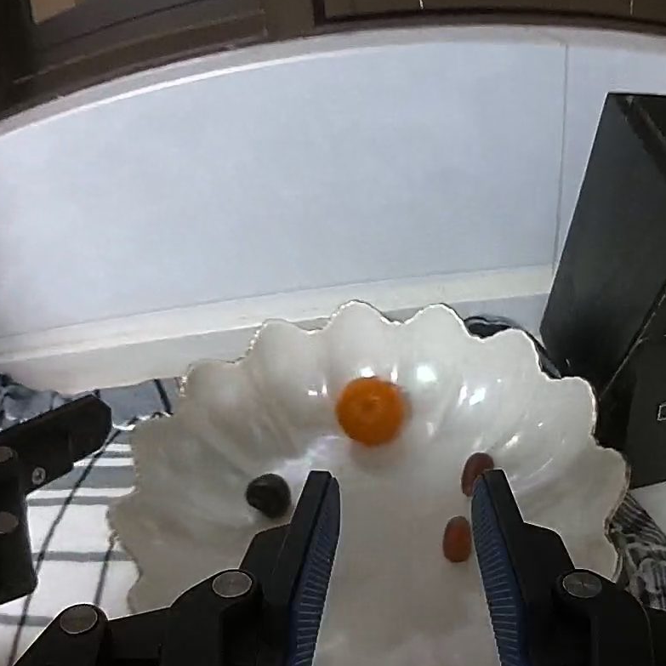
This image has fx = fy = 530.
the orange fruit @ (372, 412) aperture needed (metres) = 0.046
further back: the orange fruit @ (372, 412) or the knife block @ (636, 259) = orange fruit
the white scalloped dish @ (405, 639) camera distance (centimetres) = 24.7
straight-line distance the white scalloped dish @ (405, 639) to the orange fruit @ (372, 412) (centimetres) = 14.7
